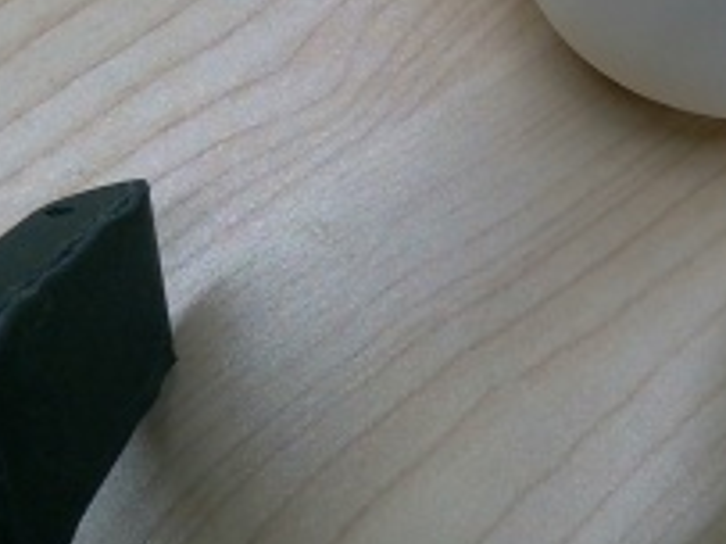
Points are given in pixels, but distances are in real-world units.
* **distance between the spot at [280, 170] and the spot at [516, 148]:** 3.6 cm
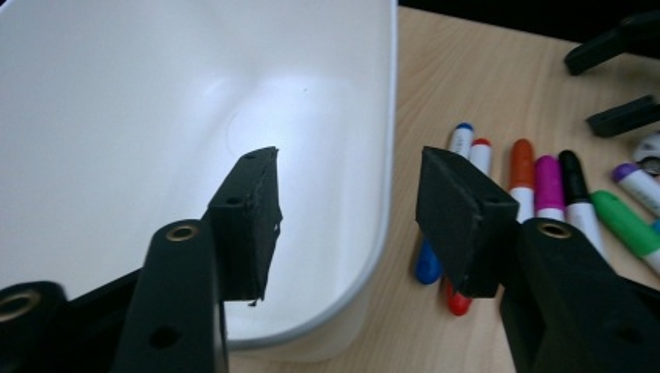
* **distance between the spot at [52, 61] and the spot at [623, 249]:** 39.5 cm
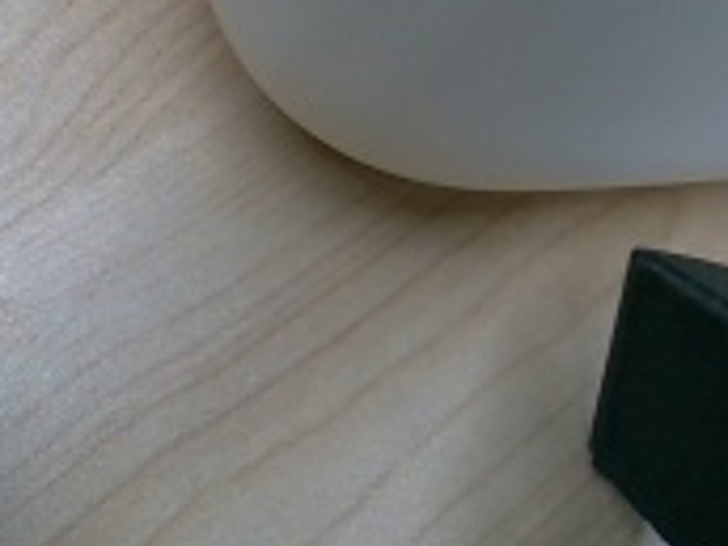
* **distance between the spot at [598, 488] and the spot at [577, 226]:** 3.6 cm
